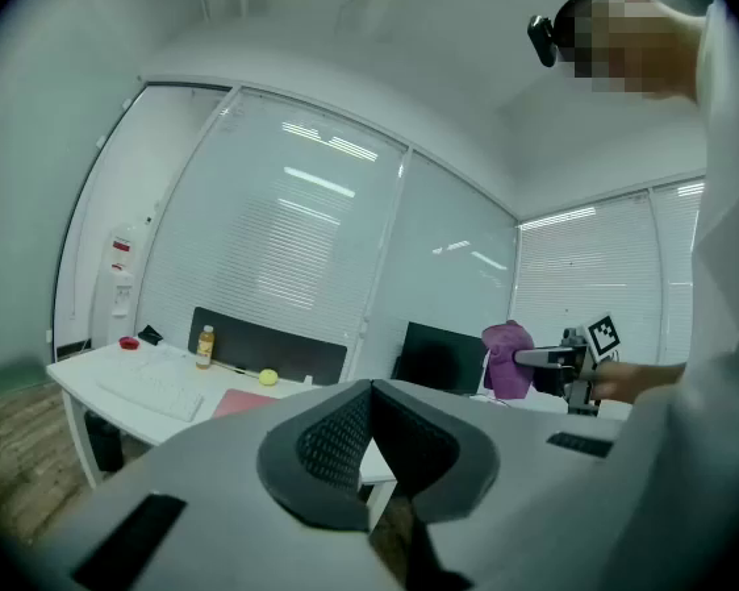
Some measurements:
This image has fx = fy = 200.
1. Give the depth of the pink strip seen at x=246, y=402 relative to the camera. Give it in inches. Answer in a sentence.
I'd estimate 25.3 inches.
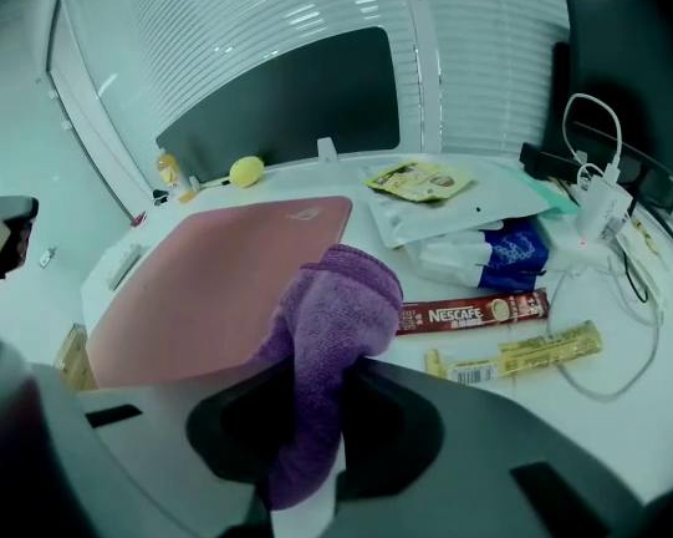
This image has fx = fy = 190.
2. Give the depth of the purple terry cloth seen at x=337, y=306 relative to the camera. Give it in inches. Answer in a sentence.
I'd estimate 3.6 inches.
